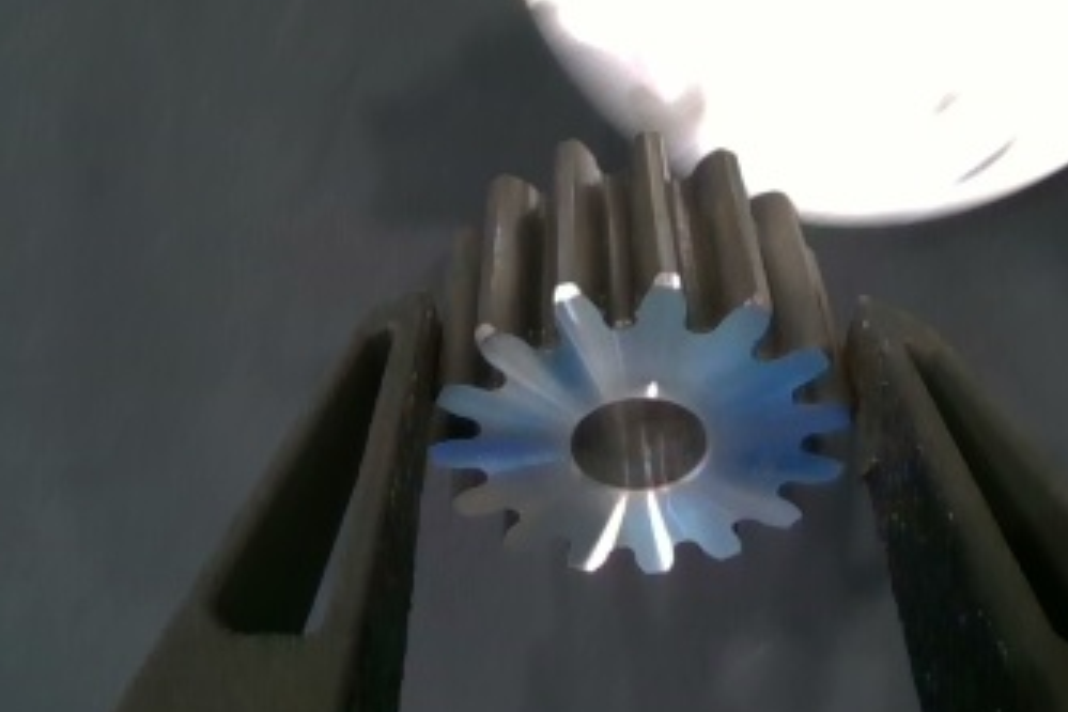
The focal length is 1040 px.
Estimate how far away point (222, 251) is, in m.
0.197
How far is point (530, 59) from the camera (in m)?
0.192
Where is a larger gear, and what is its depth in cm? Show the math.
Pixel: (646, 437)
Edge pixels: (450, 335), (836, 379)
Span in the image = √((836 − 450)² + (379 − 335)²) = 388 px
Physical span ≈ 4.3 cm
Depth = focal length × physical span / span in the image = 1040 × 4.3 / 388 = 11.5 cm
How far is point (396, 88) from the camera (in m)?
0.191
